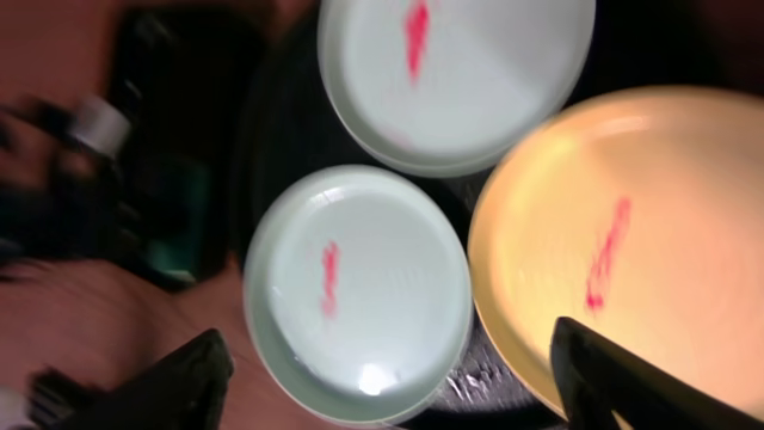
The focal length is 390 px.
- Project the fingertip-to-pale yellow plate at 616,234 vector onto the approach axis: how long is it? Roughly is fine.
- 126 millimetres
- Should the TCP slide left or right to align with the pale yellow plate at 616,234?
- right
